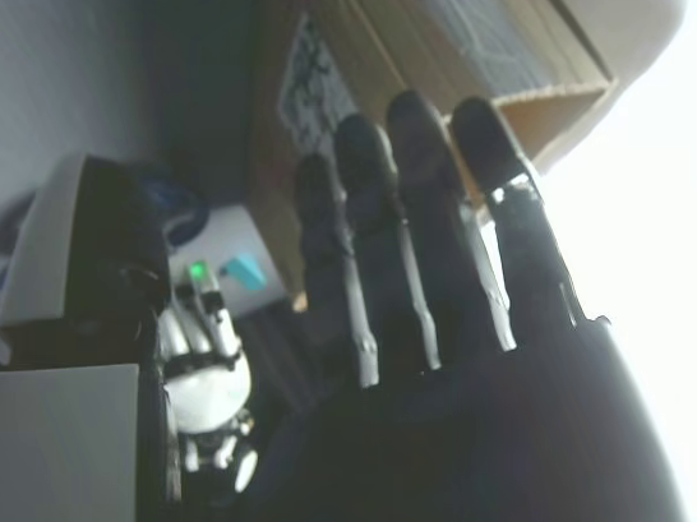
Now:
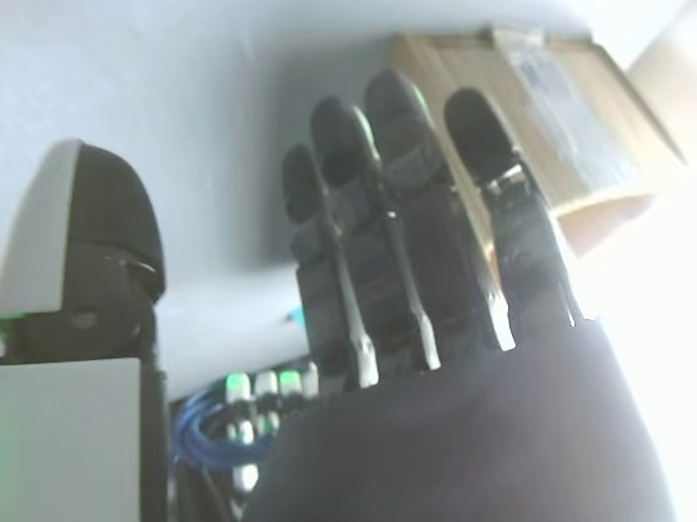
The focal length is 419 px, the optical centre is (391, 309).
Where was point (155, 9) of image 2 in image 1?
out of view
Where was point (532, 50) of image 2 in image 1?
out of view
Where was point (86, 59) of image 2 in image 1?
out of view
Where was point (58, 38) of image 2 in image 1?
out of view
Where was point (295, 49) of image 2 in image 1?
out of view
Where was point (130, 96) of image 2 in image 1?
out of view
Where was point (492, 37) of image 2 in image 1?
out of view
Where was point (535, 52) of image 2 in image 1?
out of view
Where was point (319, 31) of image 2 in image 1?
out of view
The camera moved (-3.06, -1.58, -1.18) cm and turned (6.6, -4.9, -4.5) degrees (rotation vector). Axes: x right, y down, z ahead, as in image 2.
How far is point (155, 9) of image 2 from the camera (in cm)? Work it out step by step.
Match in image 1: out of view, so can't triangulate
Depth by eye ≈ 17.0 cm
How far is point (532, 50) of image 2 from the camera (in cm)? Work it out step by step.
Match in image 1: out of view, so can't triangulate
Depth by eye ≈ 27.1 cm
